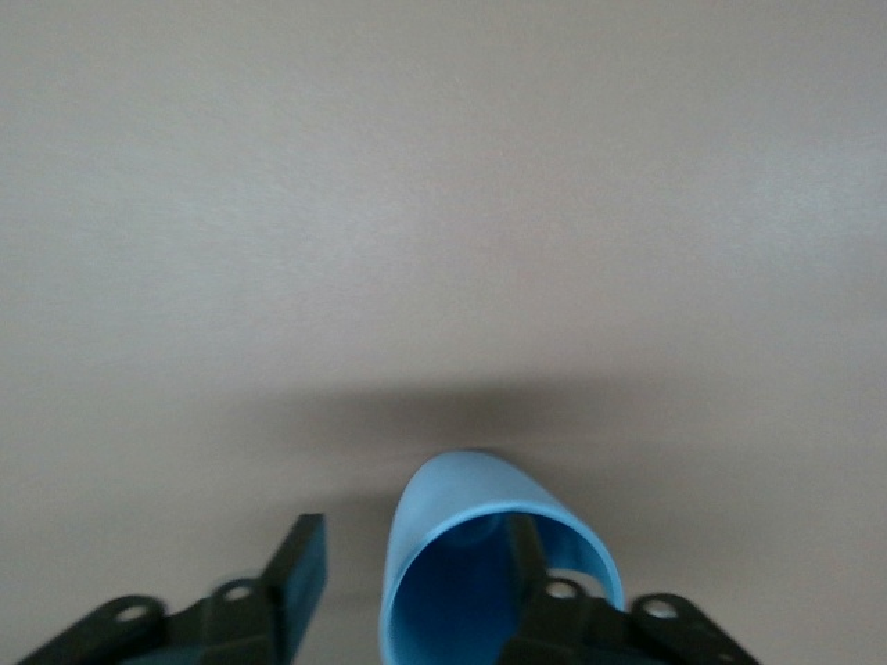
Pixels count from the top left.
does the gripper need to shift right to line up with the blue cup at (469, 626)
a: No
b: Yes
b
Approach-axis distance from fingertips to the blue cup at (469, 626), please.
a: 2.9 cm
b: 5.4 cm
a
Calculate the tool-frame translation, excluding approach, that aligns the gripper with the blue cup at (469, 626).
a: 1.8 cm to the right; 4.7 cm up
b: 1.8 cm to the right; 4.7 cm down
b
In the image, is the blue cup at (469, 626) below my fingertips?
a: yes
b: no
a
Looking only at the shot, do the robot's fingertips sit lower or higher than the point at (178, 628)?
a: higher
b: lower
a
